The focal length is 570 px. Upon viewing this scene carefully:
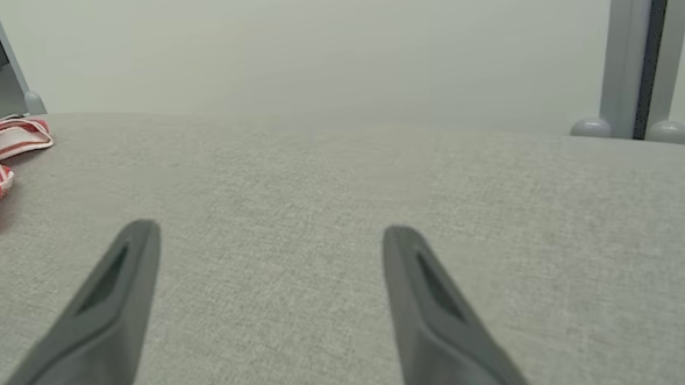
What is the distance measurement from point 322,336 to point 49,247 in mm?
188

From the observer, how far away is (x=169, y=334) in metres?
0.24

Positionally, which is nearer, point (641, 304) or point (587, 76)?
point (641, 304)

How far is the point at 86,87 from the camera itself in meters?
0.95

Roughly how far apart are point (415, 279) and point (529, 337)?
14.6cm

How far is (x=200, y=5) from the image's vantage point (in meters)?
0.76

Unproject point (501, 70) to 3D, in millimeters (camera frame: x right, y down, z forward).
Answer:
(171, -133, 643)

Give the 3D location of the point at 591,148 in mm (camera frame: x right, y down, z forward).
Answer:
(148, -26, 358)

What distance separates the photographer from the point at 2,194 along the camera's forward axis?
0.38 metres

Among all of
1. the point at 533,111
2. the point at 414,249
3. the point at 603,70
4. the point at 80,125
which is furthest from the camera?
the point at 533,111

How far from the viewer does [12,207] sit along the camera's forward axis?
37.2 cm

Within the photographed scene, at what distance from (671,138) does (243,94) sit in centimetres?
52.2

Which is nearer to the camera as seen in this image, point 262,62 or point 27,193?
point 27,193

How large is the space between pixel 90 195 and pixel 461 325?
0.34 meters

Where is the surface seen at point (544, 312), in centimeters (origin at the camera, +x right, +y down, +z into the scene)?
(7.9, 4.7, 23.1)

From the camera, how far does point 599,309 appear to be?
0.23m

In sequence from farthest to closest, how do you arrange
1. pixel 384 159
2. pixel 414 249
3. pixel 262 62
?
pixel 262 62
pixel 384 159
pixel 414 249

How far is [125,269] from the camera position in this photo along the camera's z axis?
88mm

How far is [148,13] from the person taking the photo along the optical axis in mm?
807

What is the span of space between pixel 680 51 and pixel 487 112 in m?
0.19

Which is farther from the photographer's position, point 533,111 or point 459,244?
point 533,111

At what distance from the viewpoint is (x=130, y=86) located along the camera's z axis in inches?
35.54

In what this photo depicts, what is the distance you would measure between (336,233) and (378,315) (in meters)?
0.07
